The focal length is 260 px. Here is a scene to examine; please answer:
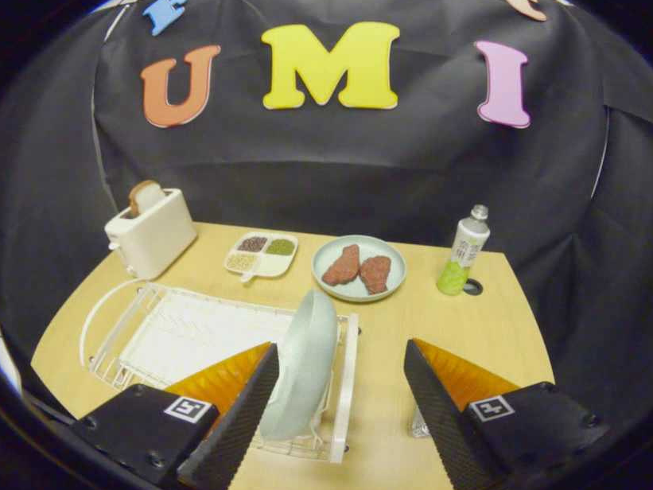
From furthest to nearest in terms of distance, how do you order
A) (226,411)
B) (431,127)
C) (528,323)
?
(431,127)
(528,323)
(226,411)

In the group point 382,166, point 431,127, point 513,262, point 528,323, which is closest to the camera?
point 528,323

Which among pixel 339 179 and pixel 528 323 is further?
pixel 339 179

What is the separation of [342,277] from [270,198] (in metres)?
0.366

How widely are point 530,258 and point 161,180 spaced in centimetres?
135.3

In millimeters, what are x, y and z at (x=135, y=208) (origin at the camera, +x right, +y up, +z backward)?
(-457, 99, -476)

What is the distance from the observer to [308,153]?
0.628 metres

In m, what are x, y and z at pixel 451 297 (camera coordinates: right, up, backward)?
(0.256, -0.126, -0.474)

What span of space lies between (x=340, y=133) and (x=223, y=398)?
641mm

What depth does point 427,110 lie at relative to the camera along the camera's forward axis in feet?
1.657

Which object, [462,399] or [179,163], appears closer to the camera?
[462,399]

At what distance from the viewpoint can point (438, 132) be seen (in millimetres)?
536

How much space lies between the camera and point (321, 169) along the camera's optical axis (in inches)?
25.65

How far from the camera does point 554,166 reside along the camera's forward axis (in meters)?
0.491

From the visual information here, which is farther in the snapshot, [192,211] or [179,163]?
[192,211]

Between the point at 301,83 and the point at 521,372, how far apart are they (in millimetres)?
851

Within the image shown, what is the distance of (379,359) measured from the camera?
369 millimetres

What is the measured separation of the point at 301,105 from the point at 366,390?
2.285 ft

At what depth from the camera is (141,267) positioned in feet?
1.600

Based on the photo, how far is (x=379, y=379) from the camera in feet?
1.106

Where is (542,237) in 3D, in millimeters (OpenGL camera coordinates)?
(741, 30, -647)

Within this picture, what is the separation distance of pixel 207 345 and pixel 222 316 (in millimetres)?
73

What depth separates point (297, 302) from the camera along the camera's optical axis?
19.25 inches
